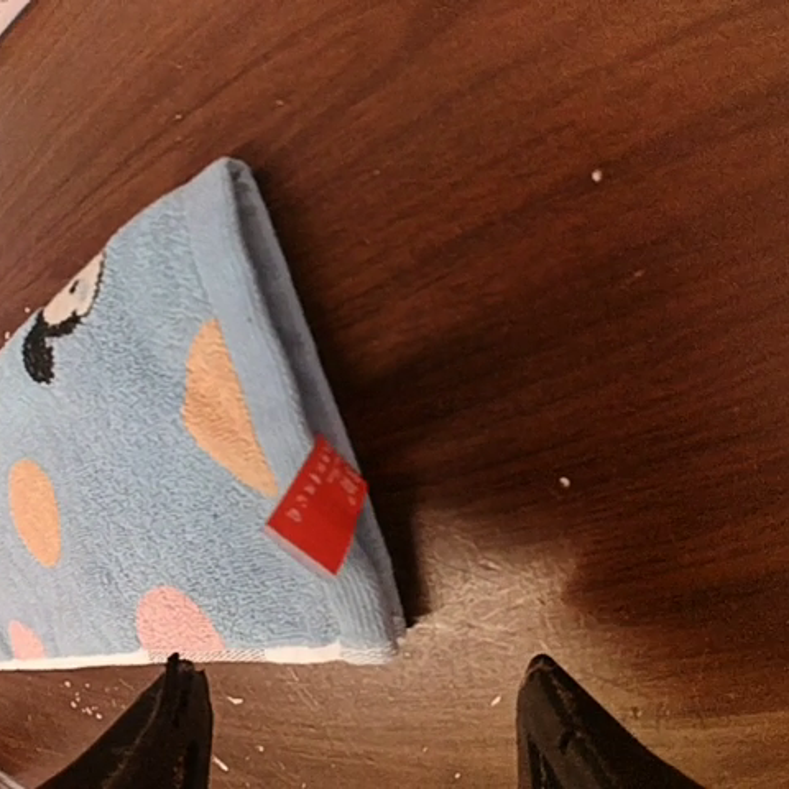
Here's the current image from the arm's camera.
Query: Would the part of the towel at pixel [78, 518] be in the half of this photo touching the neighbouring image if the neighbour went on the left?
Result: Yes
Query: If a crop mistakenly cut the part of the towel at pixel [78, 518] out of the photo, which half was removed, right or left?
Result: Left
